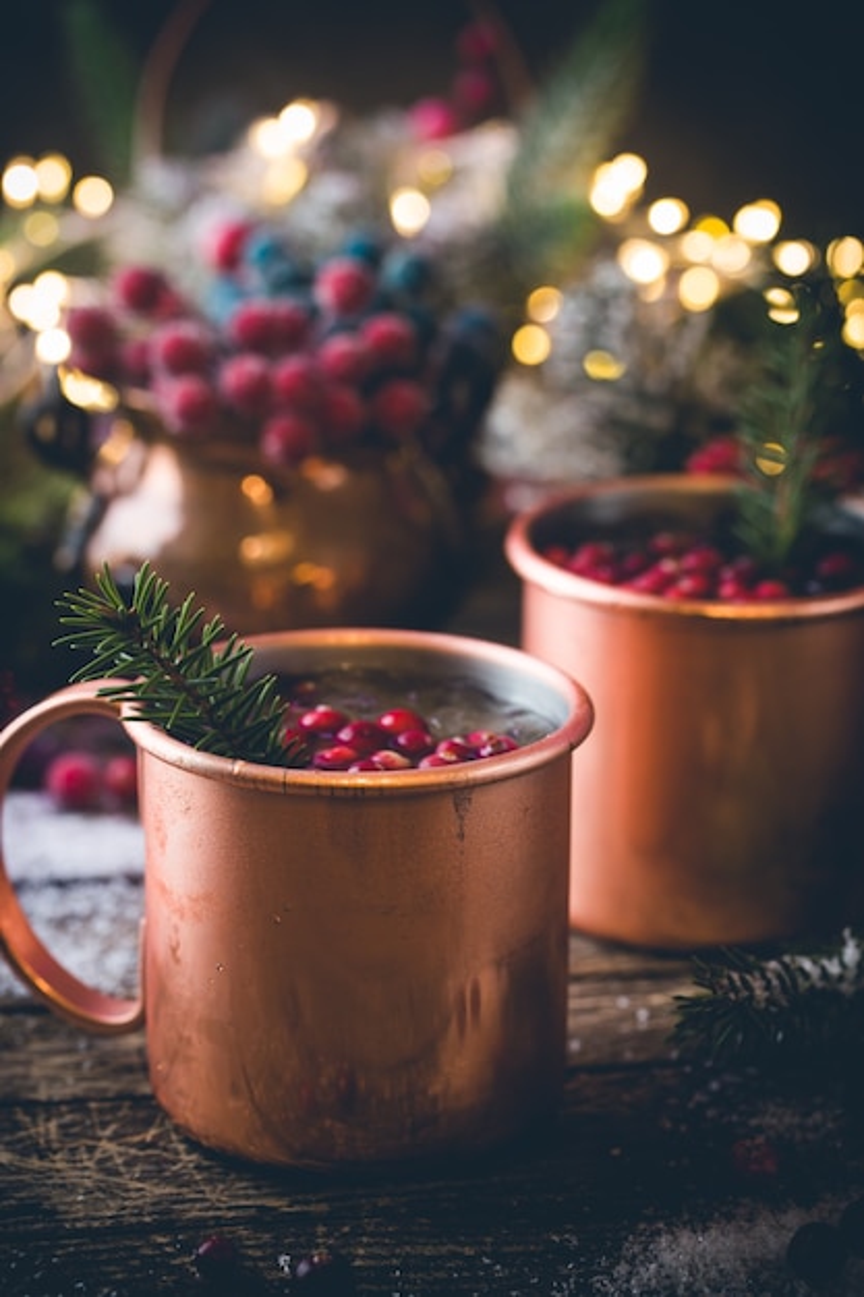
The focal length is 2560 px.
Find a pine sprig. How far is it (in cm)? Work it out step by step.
Pixel: (177, 670)
Opposite edges: (71, 593), (301, 761)
Apparent span = √((301 - 71)² + (761 - 593)²) = 285 px
Actual span ≈ 6.0 cm
Distance from the camera = focal length × actual span / apparent span = 2560 × 6.0 / 285 = 53.9 cm
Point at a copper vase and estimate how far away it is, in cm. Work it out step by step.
Pixel: (278, 527)
Opposite edges: (92, 498), (461, 560)
Apparent span = √((461 - 92)² + (560 - 498)²) = 374 px
Actual span ≈ 10.6 cm
Distance from the camera = focal length × actual span / apparent span = 2560 × 10.6 / 374 = 72.6 cm
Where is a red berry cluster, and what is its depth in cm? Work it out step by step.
Pixel: (278, 349)
Opposite edges: (67, 328), (494, 365)
Apparent span = √((494 - 67)² + (365 - 328)²) = 429 px
Actual span ≈ 12.0 cm
Distance from the camera = focal length × actual span / apparent span = 2560 × 12.0 / 429 = 71.6 cm
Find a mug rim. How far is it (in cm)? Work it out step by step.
Pixel: (384, 780)
Opposite edges: (135, 742), (591, 705)
Apparent span = √((591 - 135)² + (742 - 705)²) = 457 px
Actual span ≈ 9.6 cm
Distance from the camera = focal length × actual span / apparent span = 2560 × 9.6 / 457 = 53.8 cm
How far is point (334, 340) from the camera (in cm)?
71.8
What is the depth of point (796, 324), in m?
0.631
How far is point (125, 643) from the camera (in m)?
0.527
